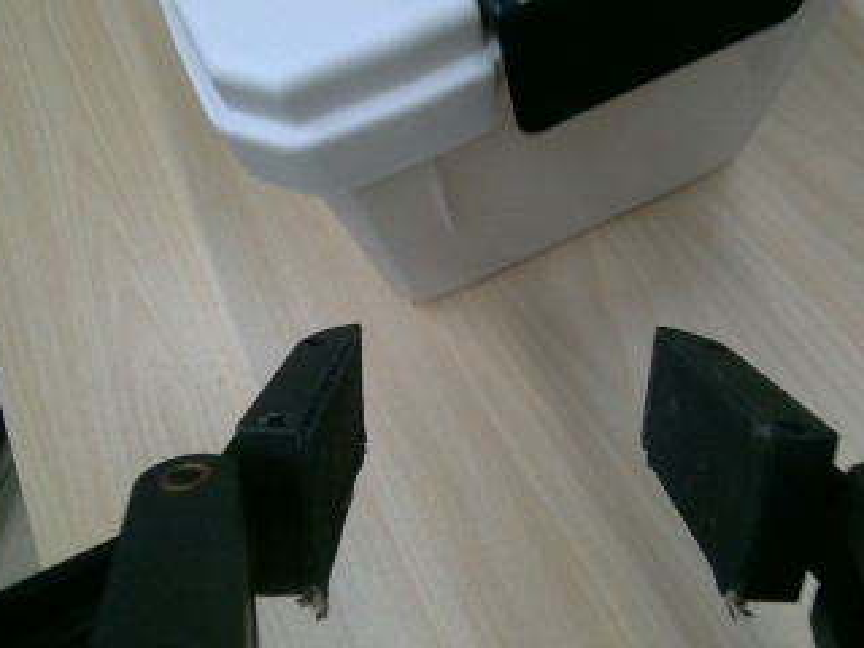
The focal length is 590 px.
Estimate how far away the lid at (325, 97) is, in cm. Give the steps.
Real size ~ 5.9 cm
Edge pixels: (201, 97), (495, 97)
Size in pixels = 495 - 201 = 294 px
Depth = focal length * real size / size in pixels = 590 * 5.9 / 294 = 11.8 cm
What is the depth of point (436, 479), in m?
0.225
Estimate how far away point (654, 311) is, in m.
0.232
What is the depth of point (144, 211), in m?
0.278
